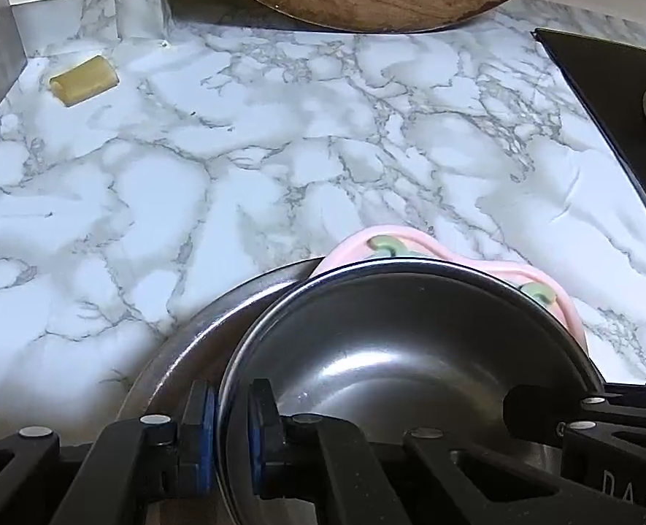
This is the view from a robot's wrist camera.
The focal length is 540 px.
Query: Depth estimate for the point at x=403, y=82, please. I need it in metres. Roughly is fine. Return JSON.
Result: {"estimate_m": 0.41}
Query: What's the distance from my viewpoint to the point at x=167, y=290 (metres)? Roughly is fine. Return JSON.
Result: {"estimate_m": 0.27}
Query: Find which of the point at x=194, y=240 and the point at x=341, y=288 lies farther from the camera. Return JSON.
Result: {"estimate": "point at x=194, y=240"}
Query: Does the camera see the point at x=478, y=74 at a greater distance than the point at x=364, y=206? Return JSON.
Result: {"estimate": true}
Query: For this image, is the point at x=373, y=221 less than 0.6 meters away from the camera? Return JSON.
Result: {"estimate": true}
